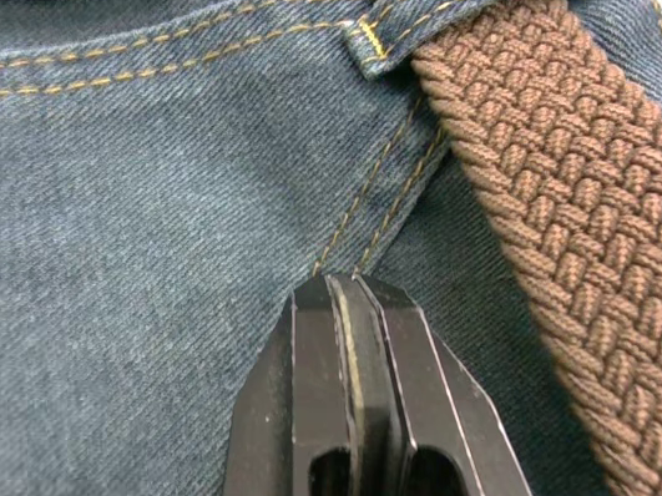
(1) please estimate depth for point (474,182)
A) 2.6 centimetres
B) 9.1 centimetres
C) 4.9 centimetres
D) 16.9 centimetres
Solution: B) 9.1 centimetres
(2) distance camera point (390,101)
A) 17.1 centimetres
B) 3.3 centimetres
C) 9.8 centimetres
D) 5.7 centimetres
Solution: C) 9.8 centimetres
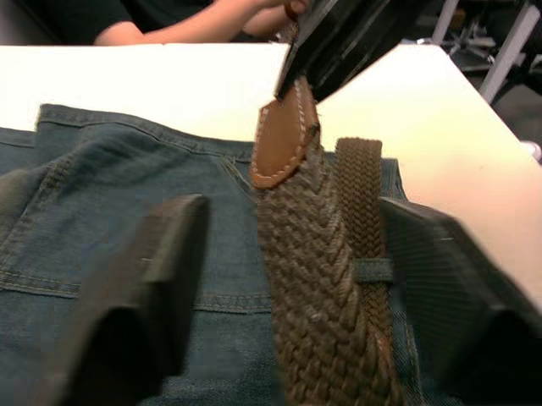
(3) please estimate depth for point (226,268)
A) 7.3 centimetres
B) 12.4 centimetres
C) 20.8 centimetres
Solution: C) 20.8 centimetres
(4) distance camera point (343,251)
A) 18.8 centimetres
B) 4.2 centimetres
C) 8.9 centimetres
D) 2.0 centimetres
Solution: C) 8.9 centimetres
